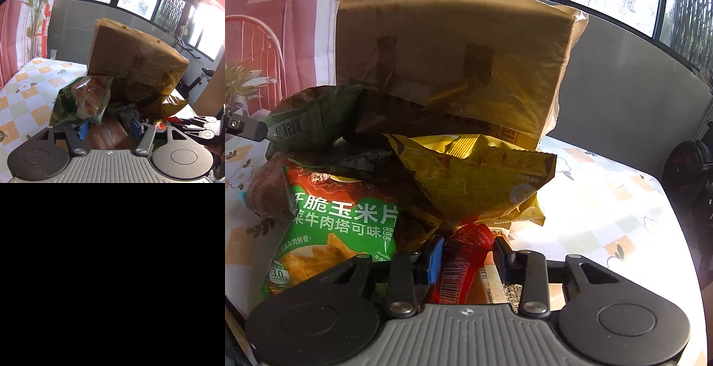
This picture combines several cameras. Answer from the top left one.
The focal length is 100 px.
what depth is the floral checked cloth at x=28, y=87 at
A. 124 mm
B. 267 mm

B.

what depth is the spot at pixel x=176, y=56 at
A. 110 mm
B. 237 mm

B.

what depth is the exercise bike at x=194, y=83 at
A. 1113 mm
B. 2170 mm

A.

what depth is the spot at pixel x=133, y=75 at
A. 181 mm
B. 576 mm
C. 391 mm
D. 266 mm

D.

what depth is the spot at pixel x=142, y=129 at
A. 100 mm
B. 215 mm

A.

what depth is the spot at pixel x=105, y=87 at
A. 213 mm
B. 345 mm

A.

